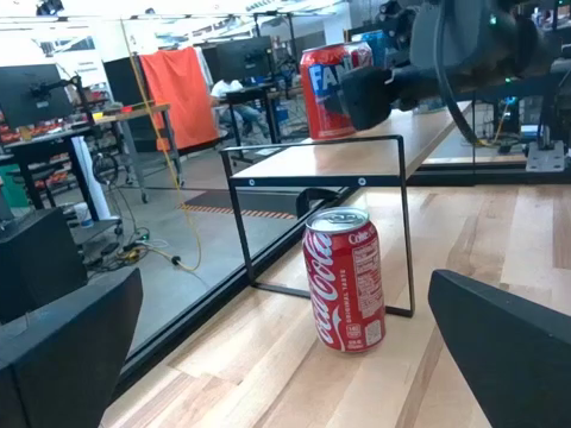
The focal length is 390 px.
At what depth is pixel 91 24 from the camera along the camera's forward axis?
13.998 feet

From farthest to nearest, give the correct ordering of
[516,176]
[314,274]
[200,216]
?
[200,216], [516,176], [314,274]

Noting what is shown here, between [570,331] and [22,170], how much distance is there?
361.0cm

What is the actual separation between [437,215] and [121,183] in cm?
501.4

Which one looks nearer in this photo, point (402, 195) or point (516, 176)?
point (402, 195)

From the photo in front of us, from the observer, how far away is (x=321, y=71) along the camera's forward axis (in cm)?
49.4

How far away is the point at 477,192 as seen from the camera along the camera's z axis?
0.673m

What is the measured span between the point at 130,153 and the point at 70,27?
60.84 inches

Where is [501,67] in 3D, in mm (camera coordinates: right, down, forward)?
(194, -133, 364)

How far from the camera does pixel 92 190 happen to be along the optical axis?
3.512 m

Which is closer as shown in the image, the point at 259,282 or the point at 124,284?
the point at 124,284

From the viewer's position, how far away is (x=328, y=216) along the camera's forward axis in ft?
1.155

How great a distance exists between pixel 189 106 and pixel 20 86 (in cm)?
218.3

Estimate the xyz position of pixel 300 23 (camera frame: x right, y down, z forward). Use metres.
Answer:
(0.154, -2.109, 4.290)

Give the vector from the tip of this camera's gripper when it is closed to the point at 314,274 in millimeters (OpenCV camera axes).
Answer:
(24, 33, 235)

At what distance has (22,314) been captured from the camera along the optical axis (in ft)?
7.021

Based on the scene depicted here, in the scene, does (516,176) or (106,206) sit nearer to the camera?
(516,176)

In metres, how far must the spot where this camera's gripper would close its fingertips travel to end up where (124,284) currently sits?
0.044

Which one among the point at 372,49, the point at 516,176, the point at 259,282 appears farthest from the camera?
the point at 516,176

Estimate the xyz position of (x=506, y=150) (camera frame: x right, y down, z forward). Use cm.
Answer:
(41.9, -12.1, 77.1)

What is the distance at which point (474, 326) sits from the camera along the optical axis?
0.093m

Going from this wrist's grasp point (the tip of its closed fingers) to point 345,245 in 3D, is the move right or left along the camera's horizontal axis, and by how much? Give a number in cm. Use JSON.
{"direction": "right", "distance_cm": 4.8}

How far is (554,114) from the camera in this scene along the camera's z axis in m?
0.726

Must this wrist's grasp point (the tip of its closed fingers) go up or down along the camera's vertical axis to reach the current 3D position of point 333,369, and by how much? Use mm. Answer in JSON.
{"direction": "down", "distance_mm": 121}

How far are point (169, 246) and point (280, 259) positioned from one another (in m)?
2.640

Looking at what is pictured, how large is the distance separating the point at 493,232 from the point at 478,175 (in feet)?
0.668

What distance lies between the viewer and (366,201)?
72.5cm
